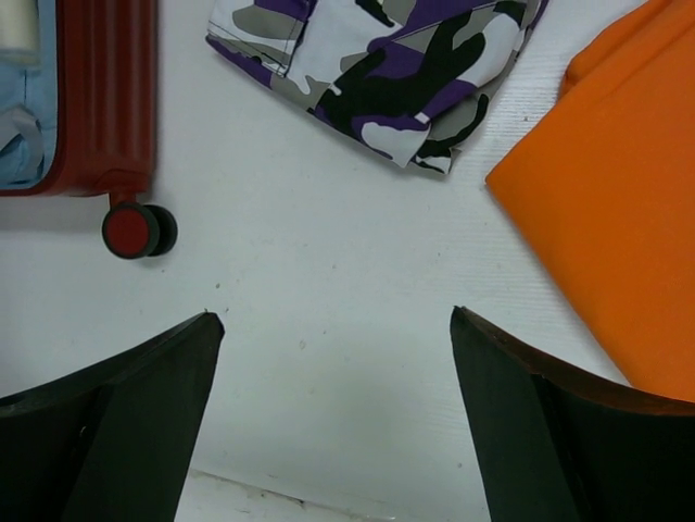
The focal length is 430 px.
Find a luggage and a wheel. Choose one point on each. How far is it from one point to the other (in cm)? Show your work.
Luggage: pixel (78, 109), depth ≈ 34.2 cm
Wheel: pixel (138, 231), depth ≈ 40.8 cm
Gap across the image ≈ 9.4 cm
Depth gap = 40.8 - 34.2 = 6.6 cm
Distance = sqrt(gap across the image^2 + depth gap^2) = sqrt(9.4^2 + 6.6^2) = 11.5 cm
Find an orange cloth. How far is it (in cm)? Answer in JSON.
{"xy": [597, 185], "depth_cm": 30.1}
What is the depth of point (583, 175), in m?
0.303
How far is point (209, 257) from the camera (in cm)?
44.2
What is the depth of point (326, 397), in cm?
41.3
